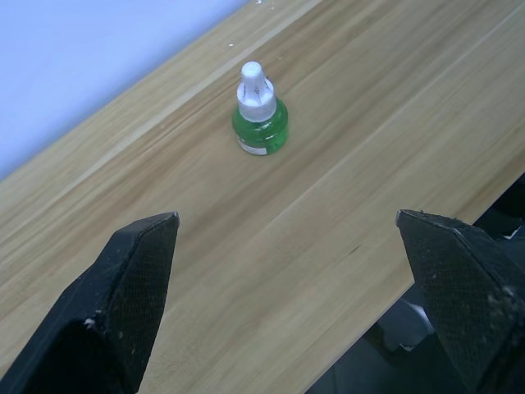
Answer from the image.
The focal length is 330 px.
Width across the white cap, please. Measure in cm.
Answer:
2.5
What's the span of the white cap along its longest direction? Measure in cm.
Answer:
4.2
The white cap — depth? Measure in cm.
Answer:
21.8
